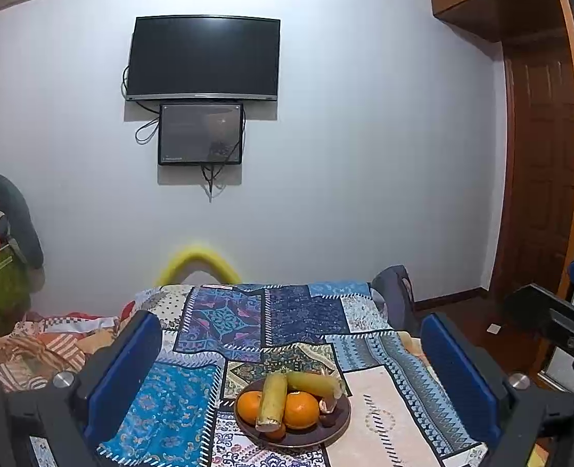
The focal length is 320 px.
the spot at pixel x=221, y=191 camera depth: 150.8 cm
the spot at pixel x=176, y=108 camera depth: 129.2 cm
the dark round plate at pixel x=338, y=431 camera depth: 41.2 cm
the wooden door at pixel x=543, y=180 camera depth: 154.4 cm
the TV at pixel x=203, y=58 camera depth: 127.1 cm
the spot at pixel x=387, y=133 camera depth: 165.4 cm
